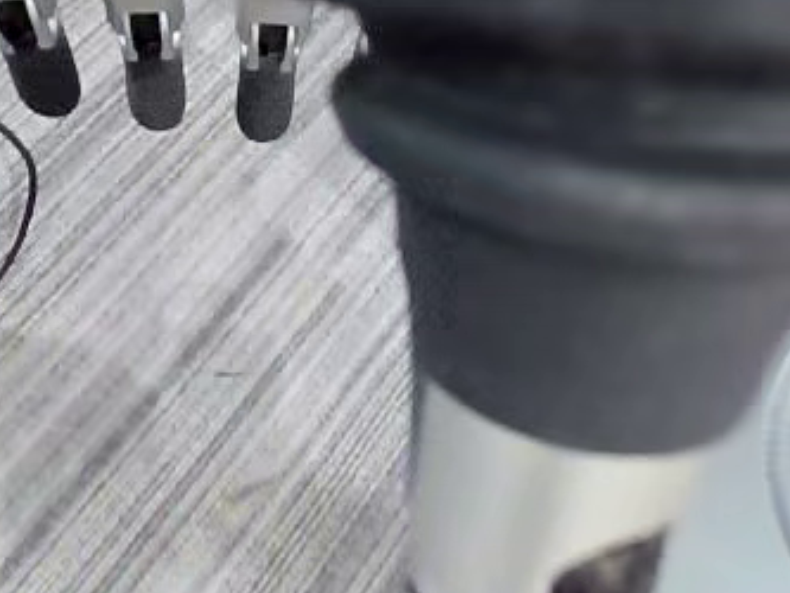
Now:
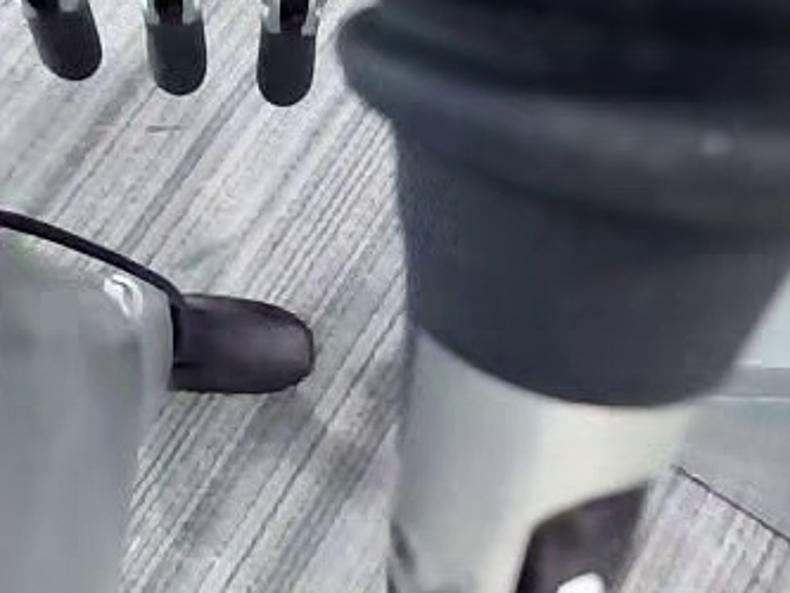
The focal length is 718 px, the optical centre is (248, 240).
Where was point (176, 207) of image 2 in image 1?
[232, 447]
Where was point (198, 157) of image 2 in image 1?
[254, 403]
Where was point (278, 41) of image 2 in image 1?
moved
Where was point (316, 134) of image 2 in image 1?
[349, 387]
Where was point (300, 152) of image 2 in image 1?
[335, 403]
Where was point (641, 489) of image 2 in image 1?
on the gripper
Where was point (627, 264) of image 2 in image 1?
on the gripper
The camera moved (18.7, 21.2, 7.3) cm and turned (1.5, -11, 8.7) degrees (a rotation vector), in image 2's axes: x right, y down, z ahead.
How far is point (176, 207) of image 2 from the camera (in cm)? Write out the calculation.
Match in image 1: (232, 447)
Lens distortion: small
Corrected for the turn = (232, 447) rotated by (-1.5, 11, -8.7) degrees = (405, 461)
Disparity in y = 461 - 207 = 254 px
Pixels from centre = 461 - 240 = 221 px
Depth = (focal length * move down - pixels from centre * move ahead) / disparity = (718 * 21.2 - 221 * 7.3) / 254 = (15221.6 - 1613.3) / 254 = 13608.3 / 254 = 53.6 cm
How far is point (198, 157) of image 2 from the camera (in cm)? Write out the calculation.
Match in image 1: (254, 403)
Lens distortion: small
Corrected for the turn = (254, 403) rotated by (-1.5, 11, -8.7) degrees = (421, 413)
Disparity in y = 413 - 157 = 256 px
Pixels from centre = 413 - 240 = 173 px
Depth = (focal length * move down - pixels from centre * move ahead) / disparity = (718 * 21.2 - 173 * 7.3) / 256 = (15221.6 - 1262.9) / 256 = 13958.7 / 256 = 54.5 cm
